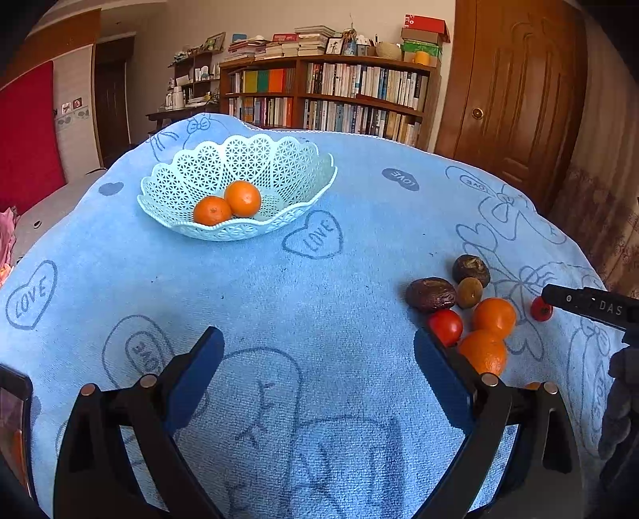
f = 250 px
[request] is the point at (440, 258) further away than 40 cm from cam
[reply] nope
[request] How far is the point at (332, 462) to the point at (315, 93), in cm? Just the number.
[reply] 164.0
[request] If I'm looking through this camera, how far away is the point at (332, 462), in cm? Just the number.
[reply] 9.7
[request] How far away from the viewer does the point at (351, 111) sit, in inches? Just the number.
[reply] 48.9
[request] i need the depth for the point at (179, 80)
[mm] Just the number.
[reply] 1857
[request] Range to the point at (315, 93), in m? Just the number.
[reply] 1.267
